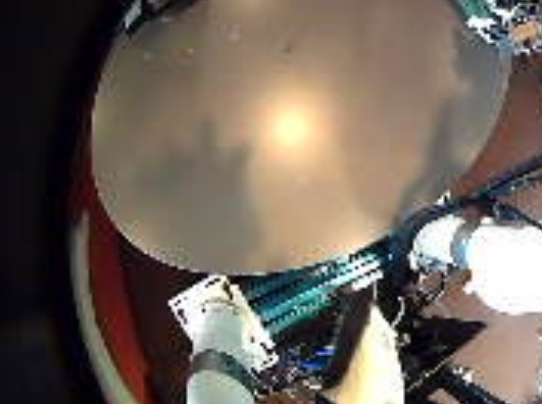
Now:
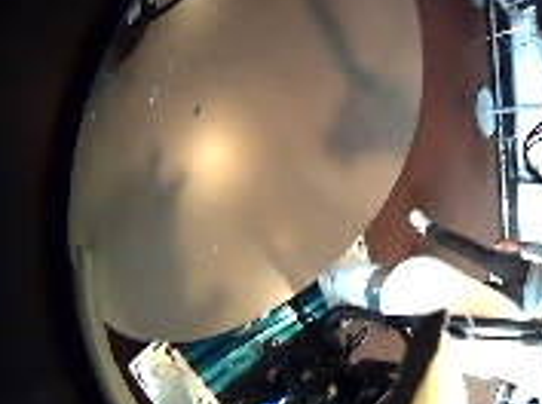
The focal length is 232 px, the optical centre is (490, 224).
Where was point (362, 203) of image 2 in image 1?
[453, 153]
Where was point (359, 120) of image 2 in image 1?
[454, 75]
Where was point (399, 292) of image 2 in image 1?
[490, 243]
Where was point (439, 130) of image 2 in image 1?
[518, 104]
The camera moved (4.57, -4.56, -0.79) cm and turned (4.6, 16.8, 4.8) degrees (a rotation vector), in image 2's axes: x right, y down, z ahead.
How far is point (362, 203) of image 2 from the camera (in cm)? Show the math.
Same point in image 1: (453, 153)
Lens distortion: too large to triangulate
Depth ≈ 41.6 cm
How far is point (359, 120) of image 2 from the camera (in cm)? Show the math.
Same point in image 1: (454, 75)
Lens distortion: too large to triangulate
Depth ≈ 38.6 cm
